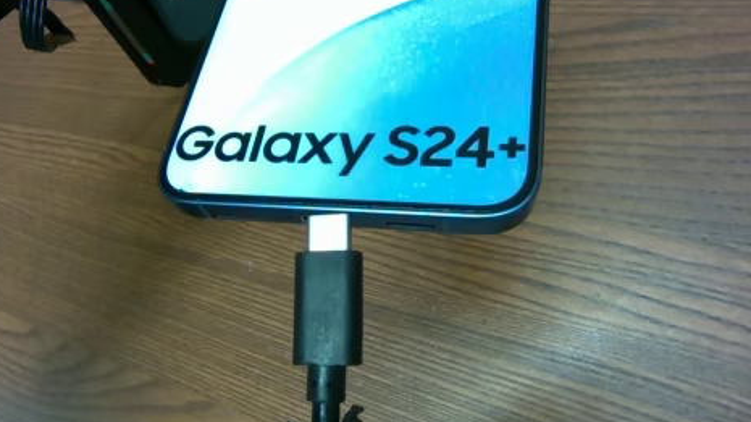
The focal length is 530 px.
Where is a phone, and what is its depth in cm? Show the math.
Pixel: (362, 113)
Edges: (189, 91), (543, 106)
Apparent size = sqrt((543 - 189)^2 + (106 - 91)^2) = 354 px
True size: about 7.3 cm
Depth = focal length * true size / apparent size = 530 * 7.3 / 354 = 10.9 cm
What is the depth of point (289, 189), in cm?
10.0
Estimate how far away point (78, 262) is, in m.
0.42
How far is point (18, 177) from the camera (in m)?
0.47
